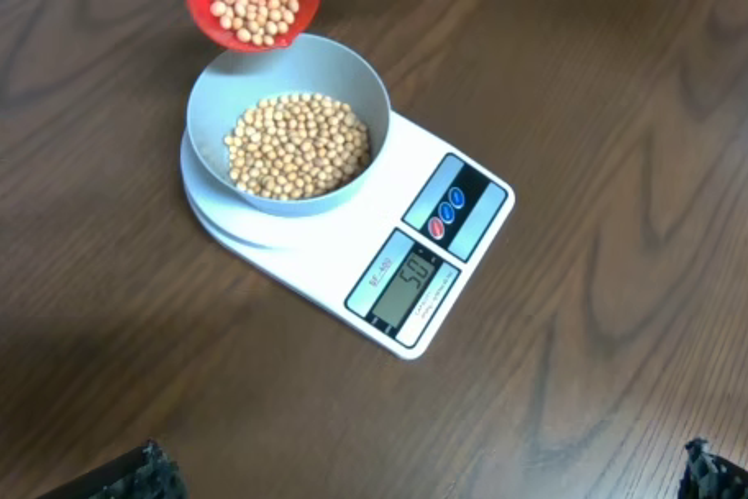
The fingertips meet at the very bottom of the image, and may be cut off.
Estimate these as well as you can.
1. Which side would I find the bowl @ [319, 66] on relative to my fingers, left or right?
left
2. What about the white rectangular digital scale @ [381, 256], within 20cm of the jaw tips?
Nope.
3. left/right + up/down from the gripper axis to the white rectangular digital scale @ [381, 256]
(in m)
left by 0.036, then down by 0.064
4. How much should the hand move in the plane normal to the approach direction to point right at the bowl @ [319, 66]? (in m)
left by 0.076, then up by 0.054
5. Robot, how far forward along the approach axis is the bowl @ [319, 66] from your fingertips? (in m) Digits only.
0.311
